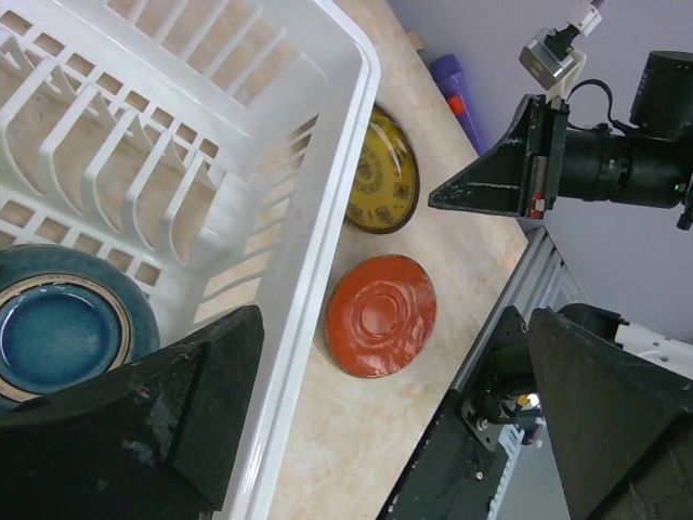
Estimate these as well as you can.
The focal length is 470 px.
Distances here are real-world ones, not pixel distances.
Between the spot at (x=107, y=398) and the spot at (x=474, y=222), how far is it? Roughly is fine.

607 millimeters

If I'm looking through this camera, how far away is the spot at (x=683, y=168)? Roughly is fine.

343 millimeters

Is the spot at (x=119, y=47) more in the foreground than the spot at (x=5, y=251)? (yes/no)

no

